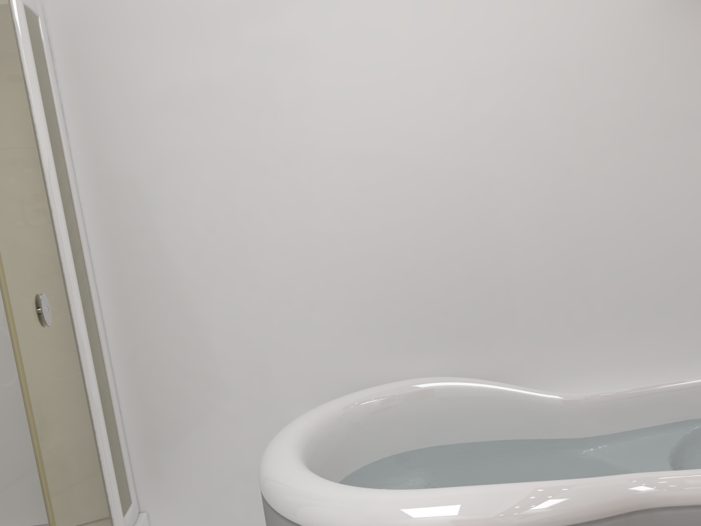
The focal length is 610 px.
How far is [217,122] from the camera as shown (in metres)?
2.24

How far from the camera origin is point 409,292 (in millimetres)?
2245

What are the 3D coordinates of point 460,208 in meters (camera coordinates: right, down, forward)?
(0.40, -0.20, 2.20)

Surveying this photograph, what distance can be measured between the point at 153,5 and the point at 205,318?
116 centimetres

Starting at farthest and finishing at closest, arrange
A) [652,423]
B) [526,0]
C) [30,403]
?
[526,0] > [652,423] > [30,403]

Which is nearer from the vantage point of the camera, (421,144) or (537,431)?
(537,431)

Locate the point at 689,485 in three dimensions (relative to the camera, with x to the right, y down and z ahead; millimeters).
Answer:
(758, 497, 1359)

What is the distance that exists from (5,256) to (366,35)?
55.0 inches

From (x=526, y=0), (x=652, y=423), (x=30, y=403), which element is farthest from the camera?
(x=526, y=0)

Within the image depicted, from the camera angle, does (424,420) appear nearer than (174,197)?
Yes

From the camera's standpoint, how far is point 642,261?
7.14ft

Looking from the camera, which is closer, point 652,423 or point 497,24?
point 652,423

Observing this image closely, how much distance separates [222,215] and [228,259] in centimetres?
17

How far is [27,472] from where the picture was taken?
2400mm

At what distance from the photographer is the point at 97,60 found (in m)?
2.24

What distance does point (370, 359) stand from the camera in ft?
7.47

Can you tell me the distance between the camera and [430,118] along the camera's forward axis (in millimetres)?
2181

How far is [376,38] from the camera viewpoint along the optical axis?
7.12ft

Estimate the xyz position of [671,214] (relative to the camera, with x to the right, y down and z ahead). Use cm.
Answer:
(114, -17, 215)

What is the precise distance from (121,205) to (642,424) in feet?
6.50

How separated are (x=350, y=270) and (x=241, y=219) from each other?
0.45 m

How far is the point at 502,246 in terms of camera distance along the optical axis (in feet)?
7.24

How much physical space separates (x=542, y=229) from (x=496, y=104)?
475 mm
